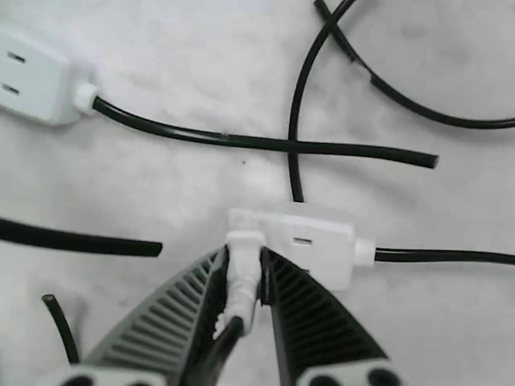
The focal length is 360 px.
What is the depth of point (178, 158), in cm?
16.5
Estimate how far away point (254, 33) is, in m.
0.146
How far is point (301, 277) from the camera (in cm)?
11.4
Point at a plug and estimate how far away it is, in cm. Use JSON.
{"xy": [47, 88], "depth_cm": 15.5}
